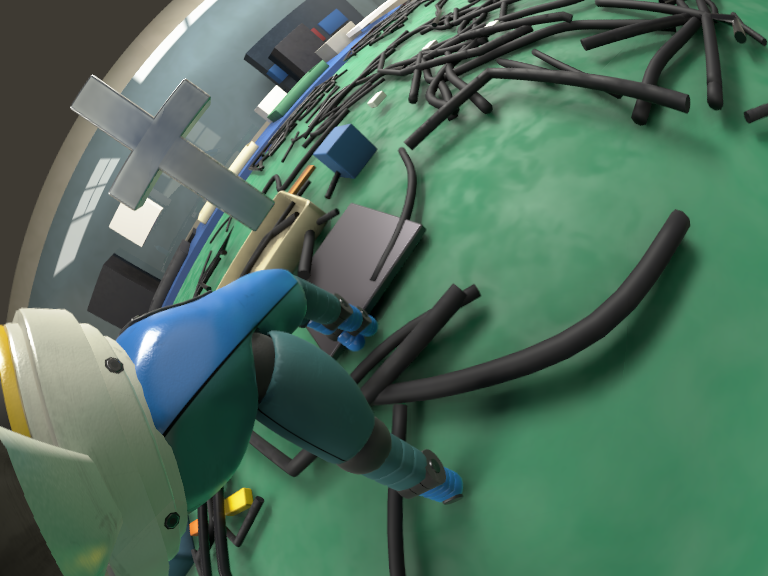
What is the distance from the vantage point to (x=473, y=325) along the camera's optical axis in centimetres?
16.8

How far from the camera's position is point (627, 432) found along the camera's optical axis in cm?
9.0

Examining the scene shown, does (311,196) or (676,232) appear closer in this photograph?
(676,232)

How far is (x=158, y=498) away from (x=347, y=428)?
0.192 ft

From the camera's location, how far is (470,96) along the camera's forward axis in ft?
0.817

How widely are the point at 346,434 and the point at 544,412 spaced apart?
91 millimetres

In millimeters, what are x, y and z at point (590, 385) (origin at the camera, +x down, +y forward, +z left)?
(43, 111, -90)

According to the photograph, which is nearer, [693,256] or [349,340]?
[693,256]

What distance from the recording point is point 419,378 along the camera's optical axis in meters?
0.175

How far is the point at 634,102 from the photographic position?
143 mm

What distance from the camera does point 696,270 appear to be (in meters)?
0.091

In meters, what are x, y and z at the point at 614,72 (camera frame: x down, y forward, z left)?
(-0.179, 0.163, -0.192)

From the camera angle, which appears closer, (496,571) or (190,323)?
(190,323)

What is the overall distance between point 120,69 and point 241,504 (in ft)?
12.609

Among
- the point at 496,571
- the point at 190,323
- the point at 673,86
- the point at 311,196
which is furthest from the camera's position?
the point at 311,196

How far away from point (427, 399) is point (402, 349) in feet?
0.101

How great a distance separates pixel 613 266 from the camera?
12.5 cm

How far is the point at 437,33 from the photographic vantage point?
0.498 meters

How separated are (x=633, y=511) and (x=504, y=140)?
0.830 feet

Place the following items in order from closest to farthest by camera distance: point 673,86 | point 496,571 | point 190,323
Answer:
point 190,323 < point 496,571 < point 673,86

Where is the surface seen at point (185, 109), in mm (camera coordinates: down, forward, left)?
(-113, 147, 126)

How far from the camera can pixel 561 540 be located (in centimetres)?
8.4

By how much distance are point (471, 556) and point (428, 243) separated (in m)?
0.198
